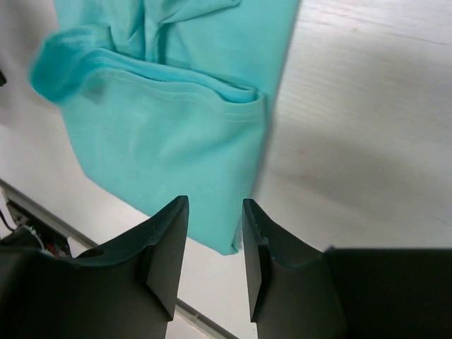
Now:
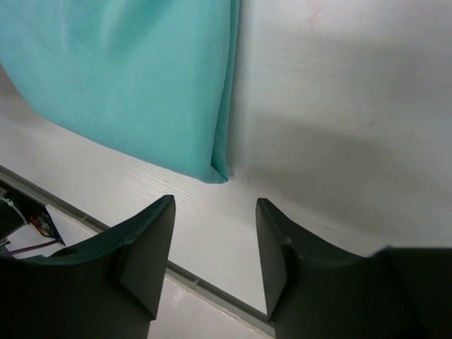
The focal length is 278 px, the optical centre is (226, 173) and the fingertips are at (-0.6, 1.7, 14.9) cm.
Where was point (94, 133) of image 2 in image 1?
[142, 208]
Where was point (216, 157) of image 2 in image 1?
[232, 237]
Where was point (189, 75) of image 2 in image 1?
[222, 191]
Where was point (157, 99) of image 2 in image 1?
[196, 198]
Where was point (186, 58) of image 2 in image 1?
[221, 182]
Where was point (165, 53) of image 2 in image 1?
[207, 174]
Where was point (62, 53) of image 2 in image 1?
[127, 153]
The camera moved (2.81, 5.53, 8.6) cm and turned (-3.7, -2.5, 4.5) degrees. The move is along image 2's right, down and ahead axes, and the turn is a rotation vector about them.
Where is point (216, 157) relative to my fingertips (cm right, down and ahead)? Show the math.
Same point in image 1: (232, 237)
Lens distortion: small
With the camera's turn undone = (232, 237) rotated by (3.7, 2.5, -4.5) degrees = (248, 217)
Parallax in y = 217 − 157 = 60 px
Pixels from centre = 217 − 173 = 44 px
Depth = (focal length × move down − pixels from centre × move ahead) / parallax = (278 × 5.53 − 44 × 8.6) / 60 = (1537.34 − 378.4) / 60 = 1158.94 / 60 = 19.3 cm
Right of the camera = (x − centre x) × depth / focal length = (216 − 226) × 19.3 / 278 = -0.7 cm
Down from the camera = (y − centre y) × depth / focal length = (157 − 173) × 19.3 / 278 = -1.1 cm
From the fingertips = (right, down, depth) − fingertips = (-0.7, -1.1, 19.3) − (-0.6, 1.7, 14.9) = (-0.1, -2.8, 4.4) cm
Would the fingertips close on that exact spot? no
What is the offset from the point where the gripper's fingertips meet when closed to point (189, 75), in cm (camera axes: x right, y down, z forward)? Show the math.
Same point in image 1: (222, 191)
Lens distortion: small
With the camera's turn undone = (222, 191) rotated by (3.7, 2.5, -4.5) degrees = (235, 173)
Parallax in y = 173 − 75 = 98 px
Pixels from centre = 173 − 173 = 0 px
Depth = (focal length × move down − pixels from centre × move ahead) / parallax = (278 × 5.53 − 0 × 8.6) / 98 = (1537.34 − 0) / 98 = 1537.34 / 98 = 15.7 cm
Right of the camera = (x − centre x) × depth / focal length = (189 − 226) × 15.7 / 278 = -2.1 cm
Down from the camera = (y − centre y) × depth / focal length = (75 − 173) × 15.7 / 278 = -5.5 cm
From the fingertips = (right, down, depth) − fingertips = (-2.1, -5.5, 15.7) − (-0.6, 1.7, 14.9) = (-1.5, -7.2, 0.8) cm
Would the fingertips close on that exact spot? no
